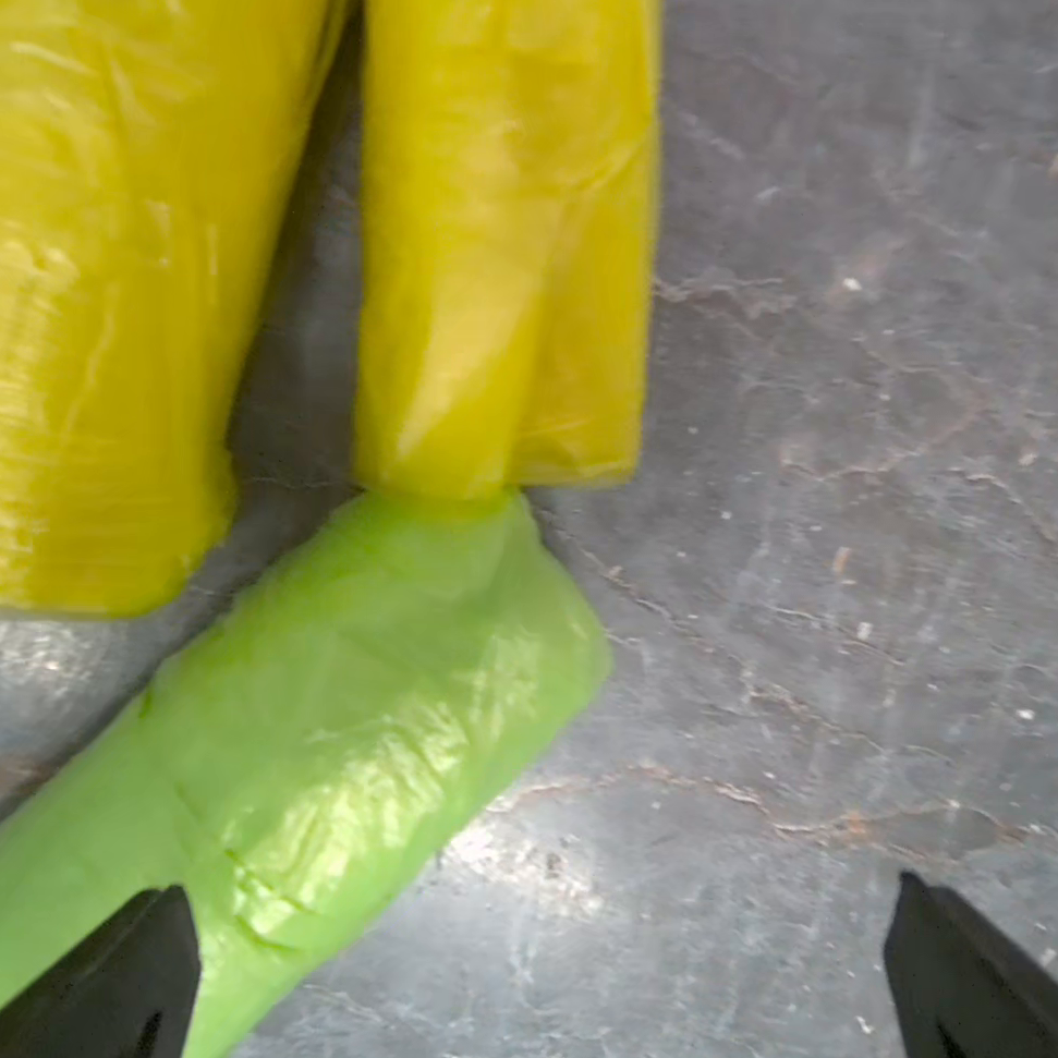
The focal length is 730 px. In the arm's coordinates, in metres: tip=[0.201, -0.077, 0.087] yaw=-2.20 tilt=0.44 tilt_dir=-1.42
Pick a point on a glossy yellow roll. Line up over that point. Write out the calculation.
Glossy yellow roll: pixel (81, 47)
Going straight down, the gripper lands at: (469, 803)
Gap right in the picture ≈ -0.049 m
Gap up in the picture ≈ 0.107 m
Picture right, in the arm's axes = (cos(yaw), sin(yaw)) = (cos(-2.20), sin(-2.20)) = (-0.589, -0.808)
Picture up, in the arm's axes = (-sin(yaw), cos(yaw)) = (0.808, -0.589)
Move = gap right × picture right + gap up × picture up = -0.049 × (-0.589, -0.808) + 0.107 × (0.808, -0.589) = (0.115, -0.023) m
New position = tip + move = (0.201, -0.077) + (0.115, -0.023) = (0.316, -0.100) m
Length of the move = √(0.115² + (-0.023)²) = 0.117 m
Lined up to begin with (within 0.02 m)? 0.117 ≥ 0.02, so no
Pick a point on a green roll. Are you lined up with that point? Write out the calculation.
Green roll: pixel (328, 732)
Going straight down, the gripper lands at: (469, 803)
Gap right in the picture ≈ -0.023 m
Gap up in the picture ≈ 0.018 m
Picture right, in the arm's axes = (cos(yaw), sin(yaw)) = (cos(-2.20), sin(-2.20)) = (-0.589, -0.808)
Picture up, in the arm's axes = (-sin(yaw), cos(yaw)) = (0.808, -0.589)
Move = gap right × picture right + gap up × picture up = -0.023 × (-0.589, -0.808) + 0.018 × (0.808, -0.589) = (0.028, 0.008) m
New position = tip + move = (0.201, -0.077) + (0.028, 0.008) = (0.229, -0.069) m
Length of the move = √(0.028² + 0.008²) = 0.029 m
Lined up (within 0.02 m)? 0.029 ≥ 0.02, so no
